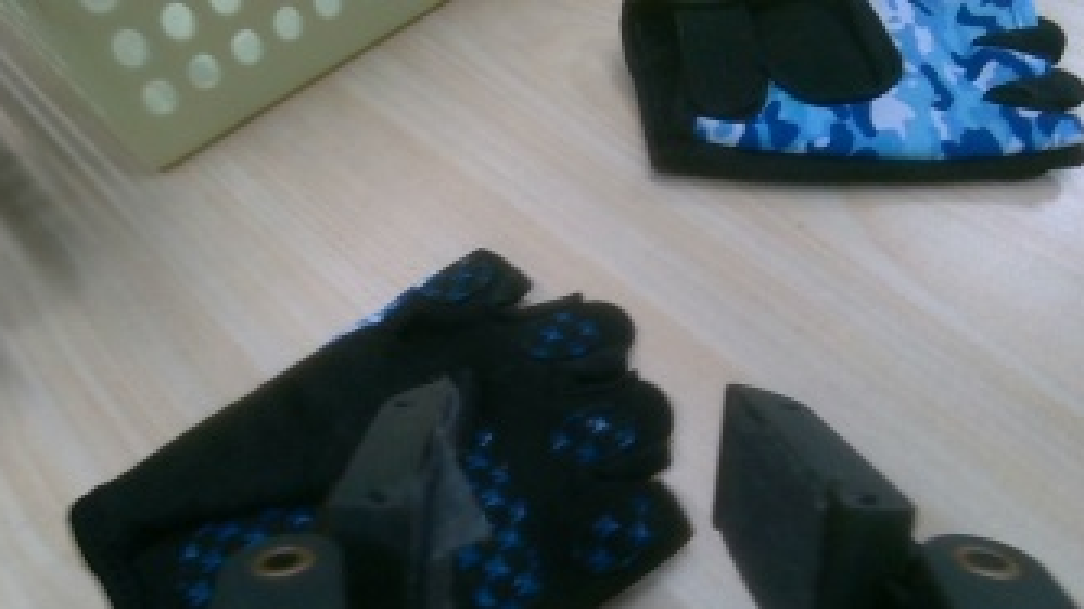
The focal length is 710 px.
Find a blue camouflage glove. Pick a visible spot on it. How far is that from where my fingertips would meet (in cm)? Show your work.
Where the fingertips would meet: at (578, 431), depth ≈ 11.2 cm
Blue camouflage glove: at (841, 89), depth ≈ 19.2 cm
Ahead = object depth - fingertip depth = 19.2 - 11.2 = 8.0 cm
Right of the fingertips ≈ 7.8 cm
Down from the fingertips ≈ -8.9 cm
Distance = √(ahead² + right² + down²) = √(8.0² + 7.8² + (-8.9)²) = 14.3 cm
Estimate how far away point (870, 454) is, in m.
0.153
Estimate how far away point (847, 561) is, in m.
0.072
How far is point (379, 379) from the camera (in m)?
0.158
